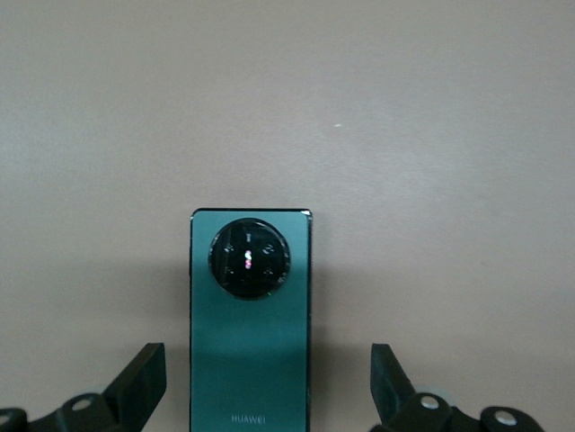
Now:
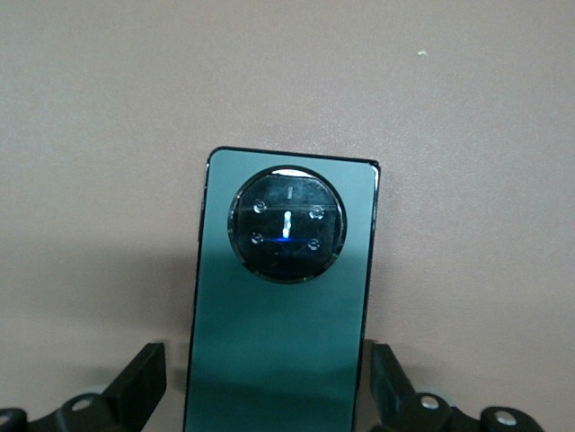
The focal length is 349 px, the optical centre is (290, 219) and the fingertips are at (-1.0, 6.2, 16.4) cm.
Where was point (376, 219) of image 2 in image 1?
[312, 248]
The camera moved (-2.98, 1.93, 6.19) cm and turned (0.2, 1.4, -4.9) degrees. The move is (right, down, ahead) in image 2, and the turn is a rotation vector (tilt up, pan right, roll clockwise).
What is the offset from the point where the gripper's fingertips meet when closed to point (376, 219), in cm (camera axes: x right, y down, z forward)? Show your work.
Match in image 1: (312, 248)
Lens distortion: small
Without the rotation = (312, 248) rotated by (-0.2, -1.4, 4.9) degrees = (301, 251)
Shift in x = 301 - 376 = -75 px
Pixels from centre = 301 - 290 = 11 px
Depth = (focal length * move right - pixels from centre * move ahead) / shift = (349 * (-2.98) - 11 * 6.19) / (-75) = (-1040.02 - 68.09) / (-75) = -1108.11 / (-75) = 14.8 cm
Right of the camera = (x - centre x) * depth / focal length = (376 - 290) * 14.8 / 349 = 3.6 cm
Down from the camera = (y - centre y) * depth / focal length = (219 - 219) * 14.8 / 349 = 0.0 cm
Offset = (right, down, depth) - fingertips = (3.6, 0.0, 14.8) - (-1.0, 6.2, 16.4) = (4.6, -6.2, -1.6) cm
If I closed now, would that point be between the fingertips? no
